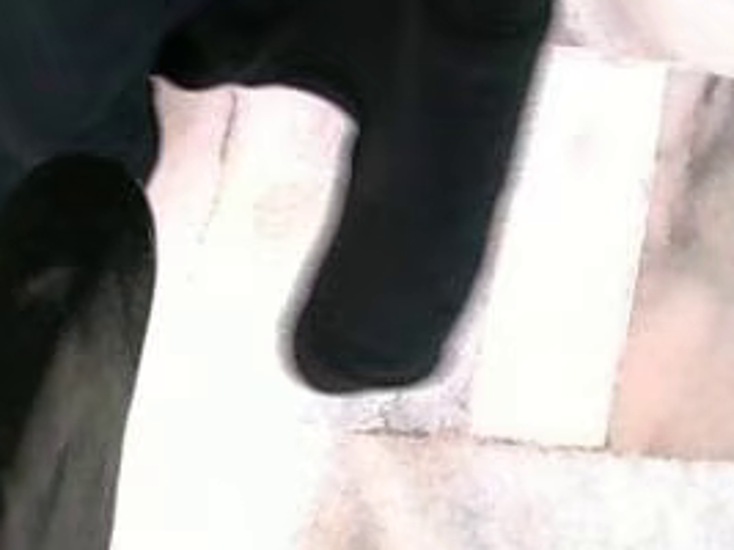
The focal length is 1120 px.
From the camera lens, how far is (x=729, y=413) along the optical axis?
899 mm

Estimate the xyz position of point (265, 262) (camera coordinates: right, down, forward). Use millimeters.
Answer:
(-71, -9, 780)

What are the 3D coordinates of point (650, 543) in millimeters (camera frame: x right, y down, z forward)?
(205, 193, 864)

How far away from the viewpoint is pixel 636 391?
87.1 centimetres

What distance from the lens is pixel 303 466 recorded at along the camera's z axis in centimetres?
77.6

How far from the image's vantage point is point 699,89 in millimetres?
917

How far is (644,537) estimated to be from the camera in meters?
0.862

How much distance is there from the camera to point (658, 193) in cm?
89.2

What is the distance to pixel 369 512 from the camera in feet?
2.591

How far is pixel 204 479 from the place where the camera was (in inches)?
29.28

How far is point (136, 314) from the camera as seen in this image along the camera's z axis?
9.2cm
